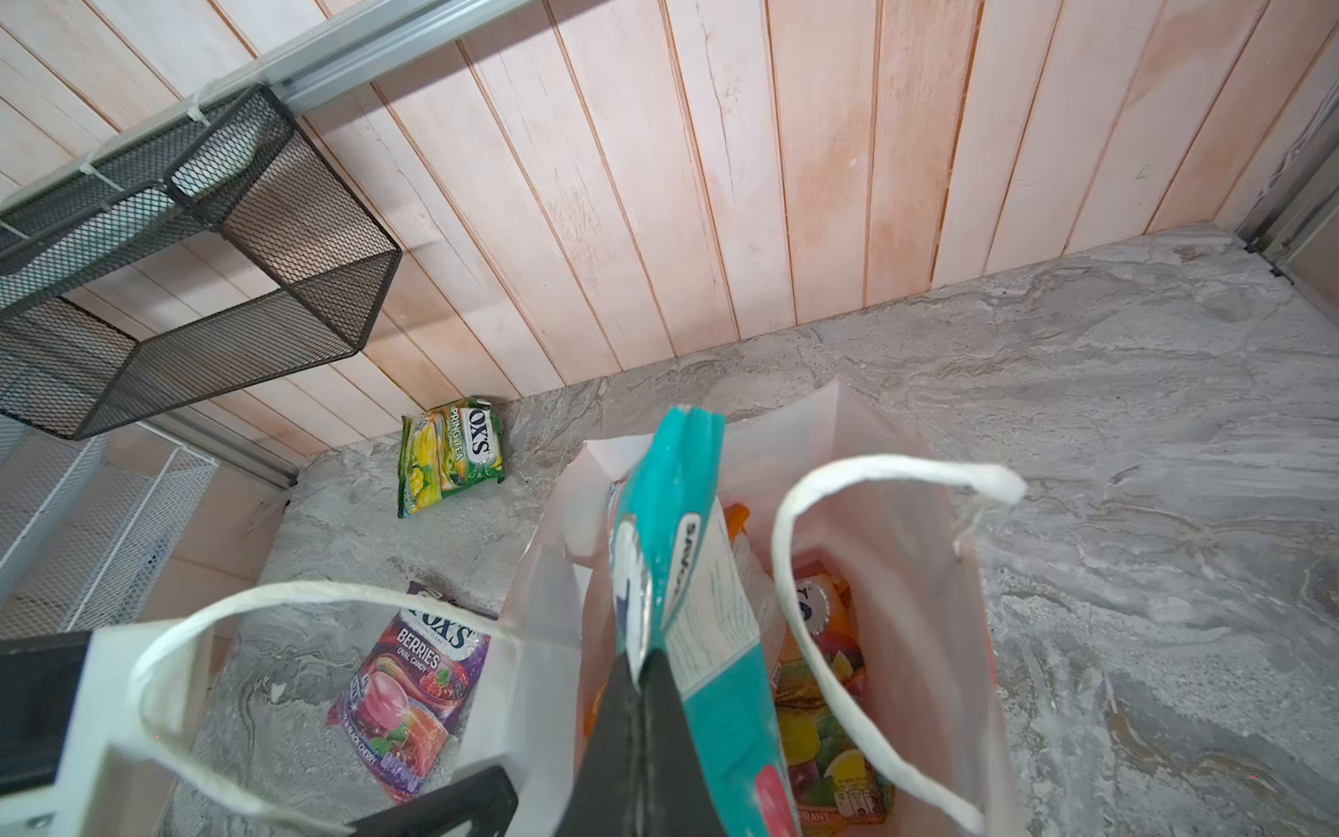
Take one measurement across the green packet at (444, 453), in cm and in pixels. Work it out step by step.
Actual size ~ 10.9 cm
Edge pixels: (431, 409), (456, 491)
Size in pixels = sqrt((456 - 431)**2 + (491 - 409)**2) = 86 px
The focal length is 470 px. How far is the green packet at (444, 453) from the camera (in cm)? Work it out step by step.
Depth = focal length * actual size / size in pixels = 470 * 10.9 / 86 = 59.6 cm
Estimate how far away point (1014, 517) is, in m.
0.37
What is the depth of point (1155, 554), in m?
0.33
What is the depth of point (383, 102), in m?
0.36
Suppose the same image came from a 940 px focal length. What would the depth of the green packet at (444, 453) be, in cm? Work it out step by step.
Depth = focal length * actual size / size in pixels = 940 * 10.9 / 86 = 119.1 cm
